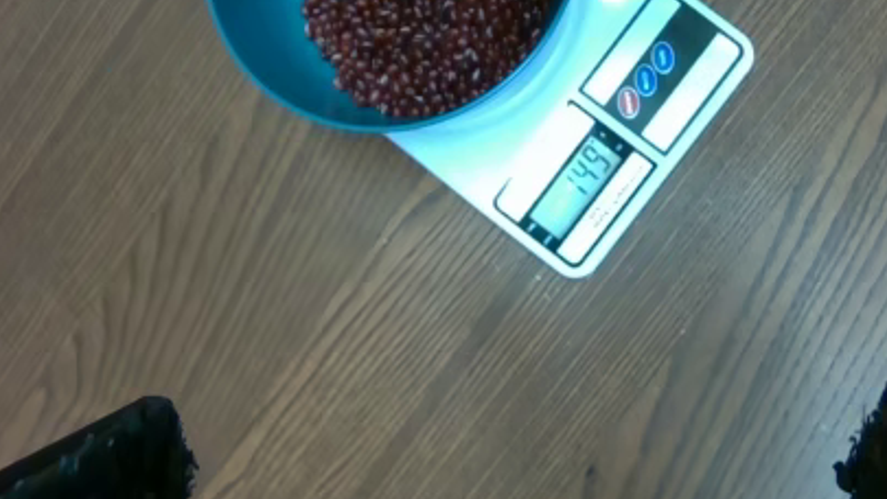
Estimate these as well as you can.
(1) how far left or right do the fingers have to go to be in line with the white scale at <559, 156>
Solution: right 1.2 centimeters
(2) would 49 centimeters of forward travel leave the gripper short of the white scale at <559, 156>
True or false?
Solution: false
